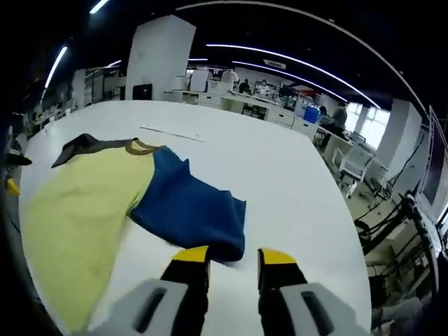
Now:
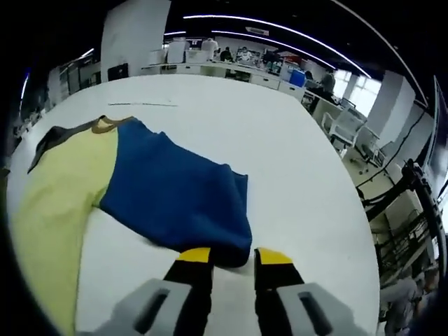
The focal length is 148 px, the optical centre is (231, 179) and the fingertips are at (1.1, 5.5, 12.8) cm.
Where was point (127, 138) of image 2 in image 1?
[161, 164]
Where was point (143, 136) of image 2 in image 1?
[174, 164]
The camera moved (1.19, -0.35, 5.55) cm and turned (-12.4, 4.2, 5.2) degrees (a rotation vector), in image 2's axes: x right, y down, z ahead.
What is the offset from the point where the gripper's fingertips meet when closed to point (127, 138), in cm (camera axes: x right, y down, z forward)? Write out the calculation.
In image 1: (161, 164)
Lens distortion: too large to triangulate
Depth ≈ 20.5 cm
Right of the camera ≈ -18.3 cm
Down from the camera ≈ -7.2 cm
From the fingertips = (right, down, depth) − fingertips = (-18.3, -7.2, 20.5) − (1.1, 5.5, 12.8) = (-19.4, -12.7, 7.7) cm
Between the fingers? no
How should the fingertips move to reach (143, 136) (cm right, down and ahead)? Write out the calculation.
In image 1: (174, 164)
Lens distortion: too large to triangulate
Depth ≈ 21.3 cm
Right of the camera ≈ -14.9 cm
Down from the camera ≈ -7.3 cm
From the fingertips = (right, down, depth) − fingertips = (-14.9, -7.3, 21.3) − (1.1, 5.5, 12.8) = (-16.0, -12.8, 8.5) cm
Between the fingers? no
